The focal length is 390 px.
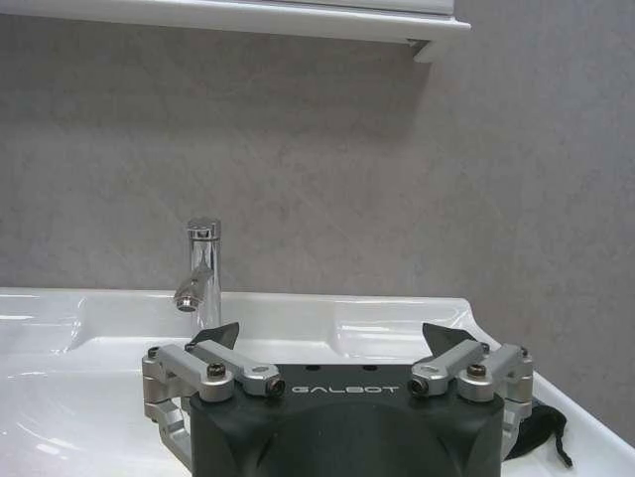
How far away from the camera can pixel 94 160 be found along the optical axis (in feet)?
1.857

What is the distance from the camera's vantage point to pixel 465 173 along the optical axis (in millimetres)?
610

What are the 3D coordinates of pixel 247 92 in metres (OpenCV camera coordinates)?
(-0.095, -0.216, 0.563)

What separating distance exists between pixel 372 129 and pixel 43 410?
57.9 cm

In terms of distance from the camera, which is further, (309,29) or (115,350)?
(115,350)

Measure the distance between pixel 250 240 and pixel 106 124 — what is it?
268mm

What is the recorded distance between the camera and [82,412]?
48.0 centimetres

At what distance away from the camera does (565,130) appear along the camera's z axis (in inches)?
24.19

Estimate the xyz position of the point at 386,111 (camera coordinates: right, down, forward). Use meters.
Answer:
(0.112, -0.195, 0.583)

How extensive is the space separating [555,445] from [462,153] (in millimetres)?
409

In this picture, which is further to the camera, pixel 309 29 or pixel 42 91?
pixel 42 91

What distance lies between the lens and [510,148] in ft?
2.003

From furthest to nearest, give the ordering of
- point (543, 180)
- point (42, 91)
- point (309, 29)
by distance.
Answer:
point (543, 180) > point (42, 91) > point (309, 29)

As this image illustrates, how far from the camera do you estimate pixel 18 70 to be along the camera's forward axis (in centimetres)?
54.2

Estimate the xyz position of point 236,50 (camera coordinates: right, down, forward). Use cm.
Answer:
(-10.9, -27.4, 55.2)

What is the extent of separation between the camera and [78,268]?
0.590 metres

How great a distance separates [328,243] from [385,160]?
0.155 meters

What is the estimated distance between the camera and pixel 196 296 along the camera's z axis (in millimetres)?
429

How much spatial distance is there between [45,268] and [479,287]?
2.280 ft

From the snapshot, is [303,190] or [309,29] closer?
[309,29]

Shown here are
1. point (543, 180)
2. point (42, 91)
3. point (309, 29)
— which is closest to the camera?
point (309, 29)

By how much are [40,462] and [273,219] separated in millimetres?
413

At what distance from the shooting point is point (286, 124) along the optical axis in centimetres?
57.3
